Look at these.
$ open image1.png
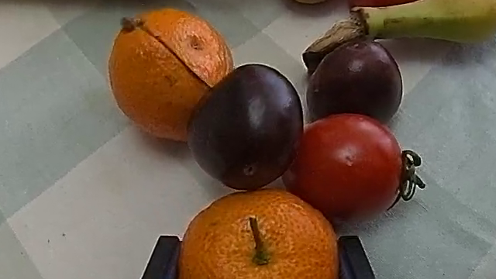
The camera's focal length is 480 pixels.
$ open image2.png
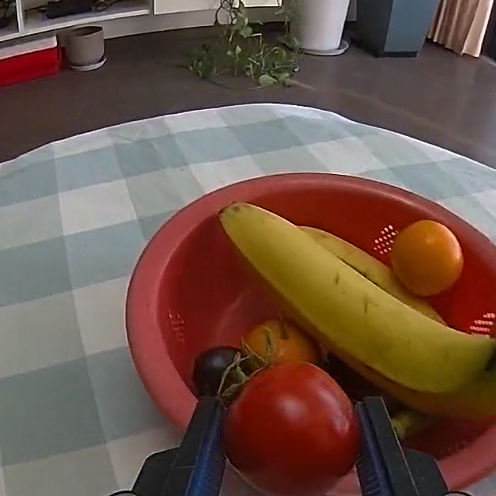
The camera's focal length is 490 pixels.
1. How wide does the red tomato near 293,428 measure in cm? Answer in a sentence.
I'd put it at 3.2 centimeters.
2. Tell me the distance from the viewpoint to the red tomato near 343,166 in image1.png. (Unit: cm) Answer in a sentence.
The depth is 11.8 centimeters.
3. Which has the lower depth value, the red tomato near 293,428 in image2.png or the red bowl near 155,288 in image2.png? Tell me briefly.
Should be the red tomato.
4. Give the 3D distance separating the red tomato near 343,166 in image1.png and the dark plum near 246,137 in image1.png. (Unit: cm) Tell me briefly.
Looks like 2.7 centimeters.
